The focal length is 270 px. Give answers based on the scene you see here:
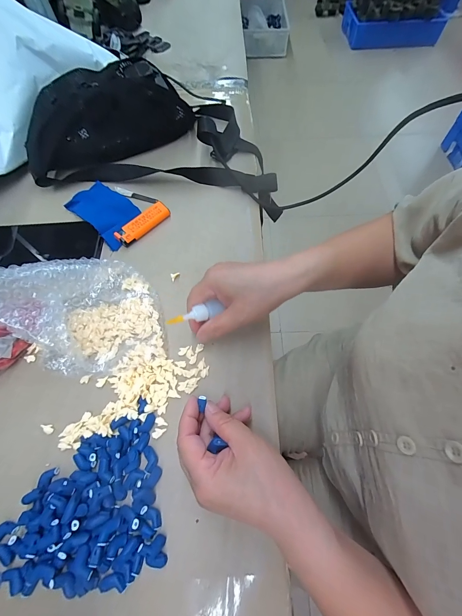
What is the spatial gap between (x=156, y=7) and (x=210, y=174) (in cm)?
81.5

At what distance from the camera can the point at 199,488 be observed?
0.202m

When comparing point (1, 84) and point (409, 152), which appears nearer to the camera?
point (1, 84)

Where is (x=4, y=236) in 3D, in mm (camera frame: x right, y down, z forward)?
(-376, -119, 454)

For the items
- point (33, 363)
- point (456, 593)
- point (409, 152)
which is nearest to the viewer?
point (456, 593)

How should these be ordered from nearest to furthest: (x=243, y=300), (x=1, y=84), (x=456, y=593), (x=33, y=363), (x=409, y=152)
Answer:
(x=456, y=593)
(x=243, y=300)
(x=33, y=363)
(x=1, y=84)
(x=409, y=152)

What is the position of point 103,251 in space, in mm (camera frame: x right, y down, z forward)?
(-172, -76, 368)

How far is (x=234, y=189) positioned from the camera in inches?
16.09

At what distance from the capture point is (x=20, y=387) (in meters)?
0.295

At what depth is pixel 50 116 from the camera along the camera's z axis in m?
0.400

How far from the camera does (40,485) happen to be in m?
0.248

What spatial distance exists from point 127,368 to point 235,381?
4.61 inches

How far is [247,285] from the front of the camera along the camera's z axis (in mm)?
254

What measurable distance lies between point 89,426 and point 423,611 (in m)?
0.291

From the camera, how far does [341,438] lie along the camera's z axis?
0.919 ft

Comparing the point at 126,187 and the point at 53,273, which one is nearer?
the point at 53,273

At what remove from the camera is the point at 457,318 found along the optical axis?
179mm

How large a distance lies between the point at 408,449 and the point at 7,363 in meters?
0.378

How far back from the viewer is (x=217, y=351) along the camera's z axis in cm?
30.4

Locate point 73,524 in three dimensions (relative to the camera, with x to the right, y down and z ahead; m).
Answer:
(-0.128, 0.176, 0.223)

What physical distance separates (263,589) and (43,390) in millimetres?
276

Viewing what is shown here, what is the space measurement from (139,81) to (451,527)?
0.571 meters
